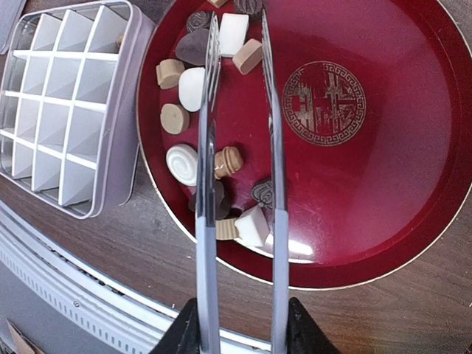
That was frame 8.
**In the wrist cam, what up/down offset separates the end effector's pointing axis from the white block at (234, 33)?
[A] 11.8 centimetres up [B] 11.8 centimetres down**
A

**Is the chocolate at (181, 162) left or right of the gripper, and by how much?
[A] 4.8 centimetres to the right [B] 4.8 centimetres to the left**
B

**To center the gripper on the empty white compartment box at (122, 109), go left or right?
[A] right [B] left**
B

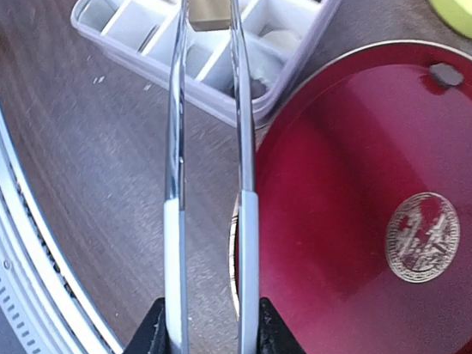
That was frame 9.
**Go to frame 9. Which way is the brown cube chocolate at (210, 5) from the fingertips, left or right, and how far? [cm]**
0.1 centimetres to the left

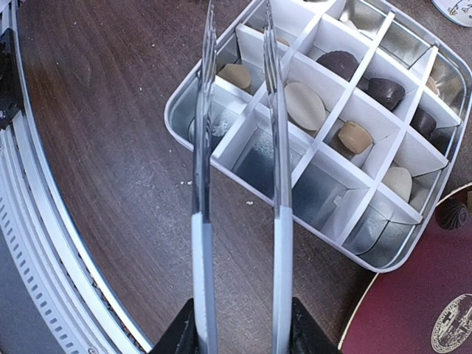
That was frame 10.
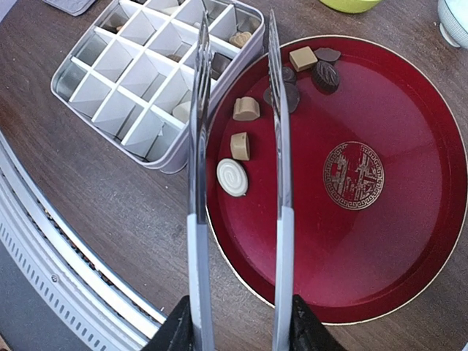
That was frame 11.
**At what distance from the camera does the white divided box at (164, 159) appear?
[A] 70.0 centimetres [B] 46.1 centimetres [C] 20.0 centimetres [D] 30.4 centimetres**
C

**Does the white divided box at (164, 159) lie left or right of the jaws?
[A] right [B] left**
B

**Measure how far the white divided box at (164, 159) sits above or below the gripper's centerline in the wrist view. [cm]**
1.7 centimetres up

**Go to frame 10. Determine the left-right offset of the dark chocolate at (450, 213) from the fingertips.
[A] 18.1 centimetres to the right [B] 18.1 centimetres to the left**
A

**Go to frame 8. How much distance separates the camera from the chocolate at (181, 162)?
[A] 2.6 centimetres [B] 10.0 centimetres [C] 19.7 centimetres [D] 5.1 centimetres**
C

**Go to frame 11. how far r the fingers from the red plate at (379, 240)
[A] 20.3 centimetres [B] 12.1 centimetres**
A

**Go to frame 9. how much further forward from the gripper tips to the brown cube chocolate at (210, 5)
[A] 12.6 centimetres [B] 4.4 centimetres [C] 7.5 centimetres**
C

